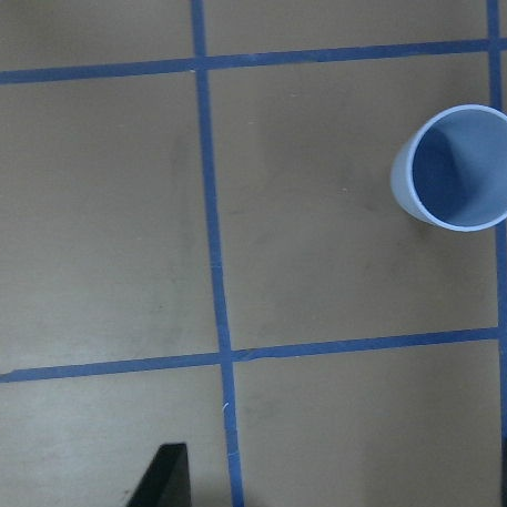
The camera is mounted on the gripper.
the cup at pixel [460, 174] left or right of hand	right
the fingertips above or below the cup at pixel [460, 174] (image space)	below
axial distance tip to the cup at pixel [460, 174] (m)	0.260
